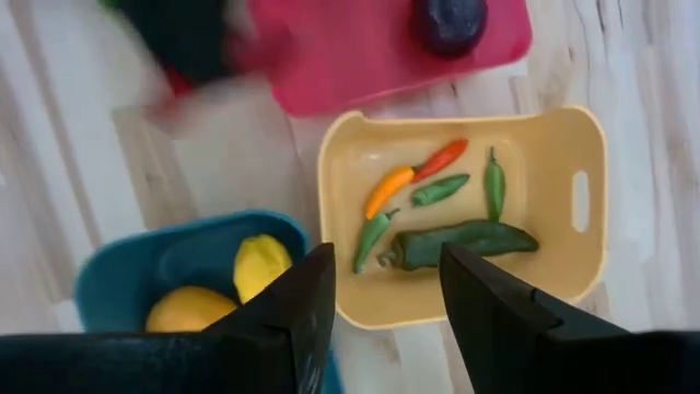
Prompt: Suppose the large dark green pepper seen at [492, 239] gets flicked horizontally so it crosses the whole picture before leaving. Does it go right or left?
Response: Left

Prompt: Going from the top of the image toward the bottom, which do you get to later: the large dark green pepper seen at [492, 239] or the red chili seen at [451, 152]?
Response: The large dark green pepper

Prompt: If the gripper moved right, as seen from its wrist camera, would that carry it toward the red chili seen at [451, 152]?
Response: Yes

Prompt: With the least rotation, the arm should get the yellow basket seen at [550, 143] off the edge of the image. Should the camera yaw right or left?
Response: Left

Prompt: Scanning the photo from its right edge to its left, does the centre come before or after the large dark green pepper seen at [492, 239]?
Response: After

